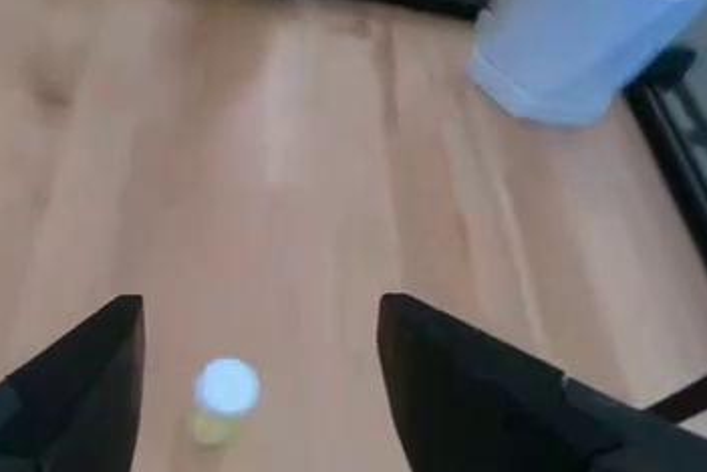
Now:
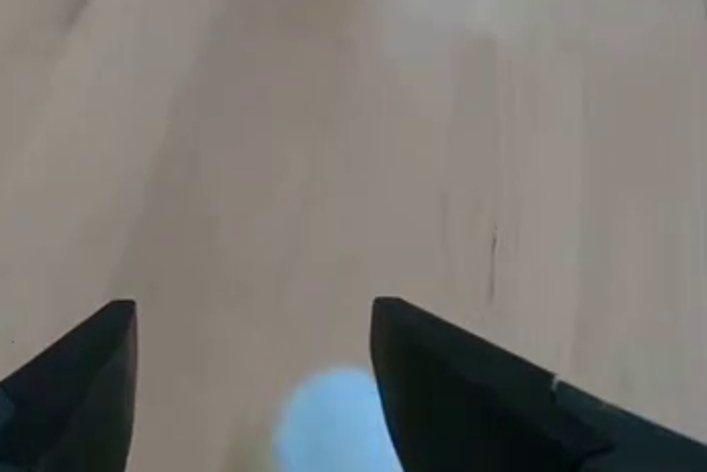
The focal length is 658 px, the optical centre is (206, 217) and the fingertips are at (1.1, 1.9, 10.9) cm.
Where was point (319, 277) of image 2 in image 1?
[211, 324]
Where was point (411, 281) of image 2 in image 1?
[258, 321]
